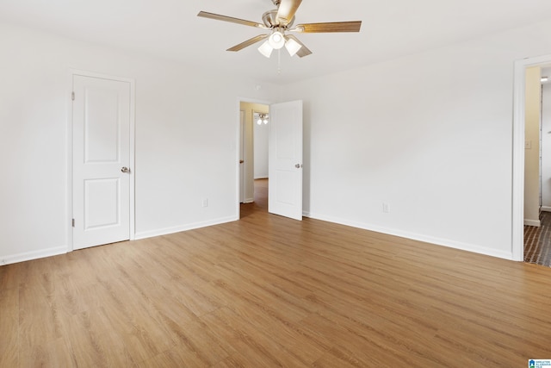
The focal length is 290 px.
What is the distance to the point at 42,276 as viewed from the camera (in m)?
2.72

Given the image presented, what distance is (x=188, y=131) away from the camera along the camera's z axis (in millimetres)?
4352

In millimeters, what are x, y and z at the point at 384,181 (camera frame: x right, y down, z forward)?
(1599, -38, 4207)

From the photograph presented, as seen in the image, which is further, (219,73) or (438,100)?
(219,73)

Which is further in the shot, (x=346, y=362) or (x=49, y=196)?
(x=49, y=196)

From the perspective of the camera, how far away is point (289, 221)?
4.95 meters

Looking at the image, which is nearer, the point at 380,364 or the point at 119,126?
the point at 380,364

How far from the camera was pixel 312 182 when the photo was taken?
17.1 feet

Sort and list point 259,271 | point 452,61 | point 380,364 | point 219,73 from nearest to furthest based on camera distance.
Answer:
point 380,364 → point 259,271 → point 452,61 → point 219,73

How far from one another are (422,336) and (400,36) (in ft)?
9.86

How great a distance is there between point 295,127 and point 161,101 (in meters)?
2.21

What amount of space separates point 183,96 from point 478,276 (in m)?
4.24

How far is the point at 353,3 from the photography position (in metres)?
2.50

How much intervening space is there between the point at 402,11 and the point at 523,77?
155 cm

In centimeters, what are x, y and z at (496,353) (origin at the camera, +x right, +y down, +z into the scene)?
(128, 98, 166)

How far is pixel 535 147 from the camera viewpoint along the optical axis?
181 inches

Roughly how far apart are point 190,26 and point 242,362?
303cm

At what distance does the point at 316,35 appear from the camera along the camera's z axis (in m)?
3.20

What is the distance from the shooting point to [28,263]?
3.05 m

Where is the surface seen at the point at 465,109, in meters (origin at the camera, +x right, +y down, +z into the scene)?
(2.25, -0.88, 3.40)

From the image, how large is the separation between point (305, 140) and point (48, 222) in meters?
3.94

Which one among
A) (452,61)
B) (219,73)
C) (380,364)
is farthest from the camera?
(219,73)

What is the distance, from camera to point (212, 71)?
14.7 ft
